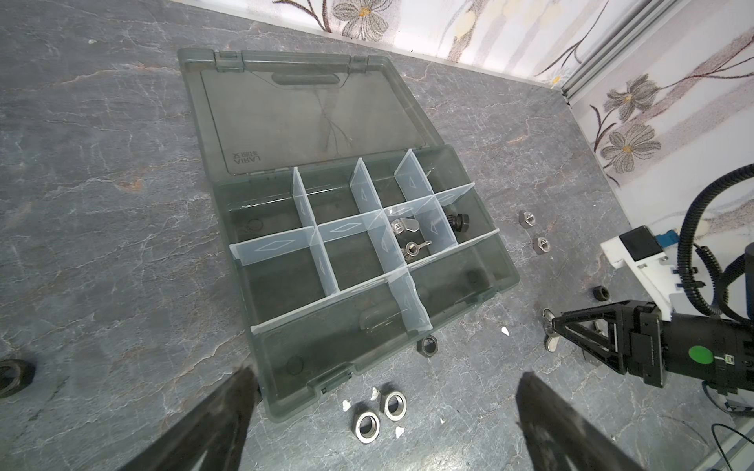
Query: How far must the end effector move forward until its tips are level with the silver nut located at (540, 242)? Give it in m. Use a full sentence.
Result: The axial distance from the jaws to the silver nut located at (540, 242) is 0.306 m.
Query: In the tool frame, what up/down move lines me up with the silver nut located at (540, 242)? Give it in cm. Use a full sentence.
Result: The up/down offset of the silver nut located at (540, 242) from the tool axis, in the gripper's frame, is 11.5 cm down.
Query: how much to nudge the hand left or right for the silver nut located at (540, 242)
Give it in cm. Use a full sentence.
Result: The left-right offset of the silver nut located at (540, 242) with respect to the end effector is 25.3 cm to the right.
